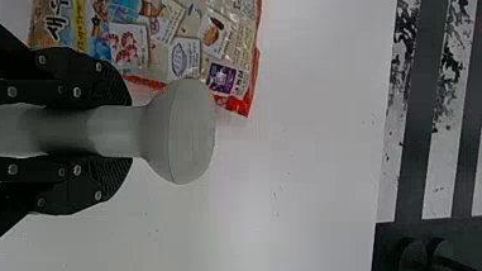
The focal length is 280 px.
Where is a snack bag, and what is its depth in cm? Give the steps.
Pixel: (170, 27)
Edges: (29, 37), (256, 47)
Size in the image = √((256 − 29)² + (47 − 37)²) = 227 px
Physical size ≈ 20.3 cm
Depth = focal length × physical size ÷ size in the image = 280 × 20.3 ÷ 227 = 25.0 cm
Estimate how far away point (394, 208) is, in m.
1.763
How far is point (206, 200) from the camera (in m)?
0.319
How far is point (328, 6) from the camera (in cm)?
39.3
